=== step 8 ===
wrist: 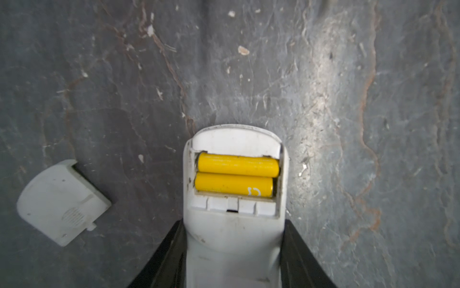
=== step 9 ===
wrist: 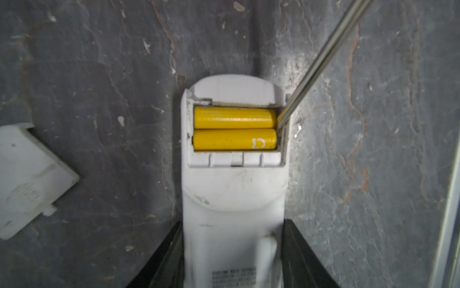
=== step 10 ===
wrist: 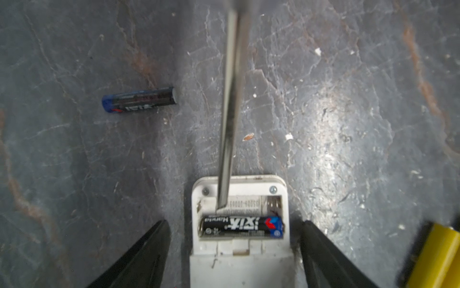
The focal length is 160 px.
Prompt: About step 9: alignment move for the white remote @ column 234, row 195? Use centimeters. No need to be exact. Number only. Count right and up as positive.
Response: 0, 3

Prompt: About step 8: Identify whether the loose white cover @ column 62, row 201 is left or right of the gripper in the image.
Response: left

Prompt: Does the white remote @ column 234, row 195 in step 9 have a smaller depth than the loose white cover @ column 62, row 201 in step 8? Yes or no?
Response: yes

